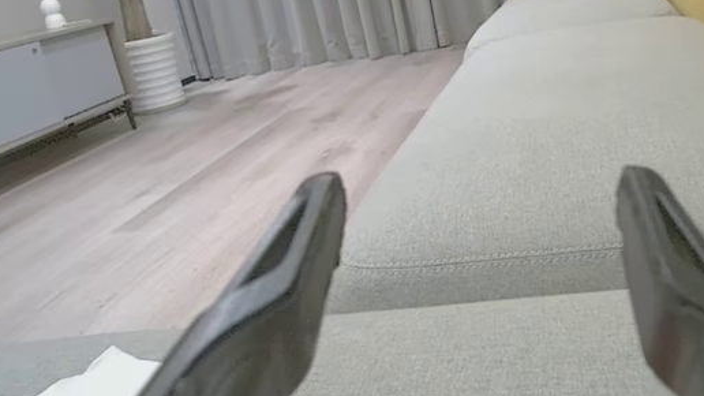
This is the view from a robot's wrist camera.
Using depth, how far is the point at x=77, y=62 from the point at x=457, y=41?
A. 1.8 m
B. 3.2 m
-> A.
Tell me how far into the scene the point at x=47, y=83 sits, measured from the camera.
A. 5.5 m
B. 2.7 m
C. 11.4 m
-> B.
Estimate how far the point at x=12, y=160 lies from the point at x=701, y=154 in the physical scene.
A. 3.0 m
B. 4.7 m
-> A.
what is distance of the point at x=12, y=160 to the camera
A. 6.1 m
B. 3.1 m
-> B.
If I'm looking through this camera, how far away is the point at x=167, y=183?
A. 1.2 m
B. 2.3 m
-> B.
